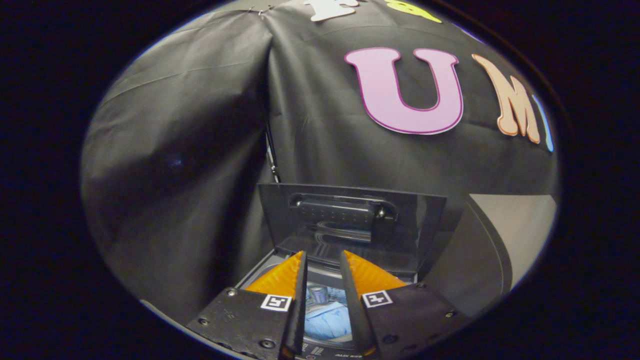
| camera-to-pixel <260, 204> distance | 49.3 cm |
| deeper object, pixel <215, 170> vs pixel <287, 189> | pixel <215, 170> |
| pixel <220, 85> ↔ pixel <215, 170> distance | 26.3 cm |
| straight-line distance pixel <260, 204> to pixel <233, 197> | 10.3 cm |
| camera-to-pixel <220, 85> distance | 27.5 cm |
